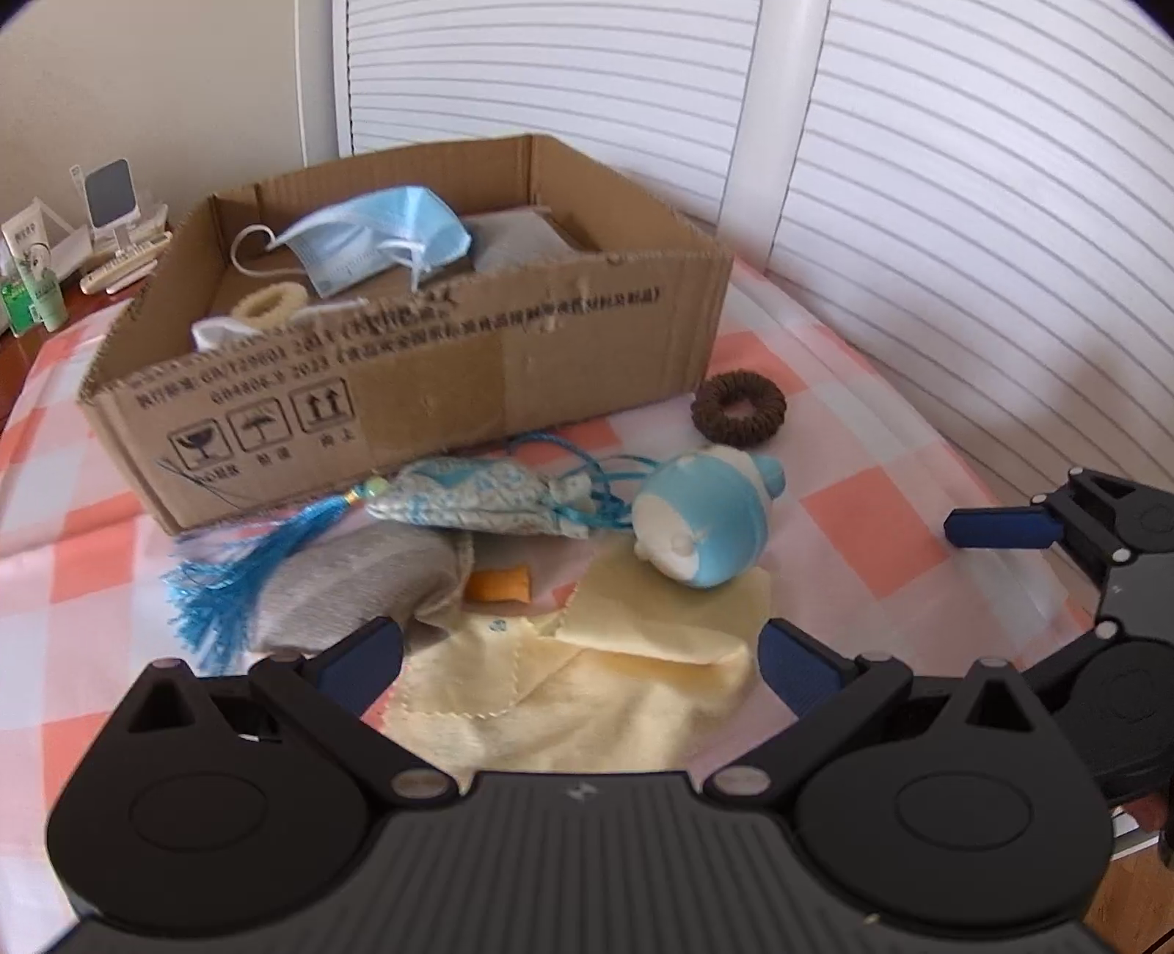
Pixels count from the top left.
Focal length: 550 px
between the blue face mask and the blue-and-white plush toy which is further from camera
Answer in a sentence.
Between the blue-and-white plush toy and the blue face mask, the one that lies farther from the camera is the blue face mask.
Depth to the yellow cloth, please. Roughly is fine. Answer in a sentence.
Relative to the camera, the yellow cloth sits at a depth of 6 in.
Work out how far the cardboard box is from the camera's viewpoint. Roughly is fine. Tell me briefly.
The cardboard box is at a depth of 7 in.
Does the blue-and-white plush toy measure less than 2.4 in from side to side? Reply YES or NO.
YES
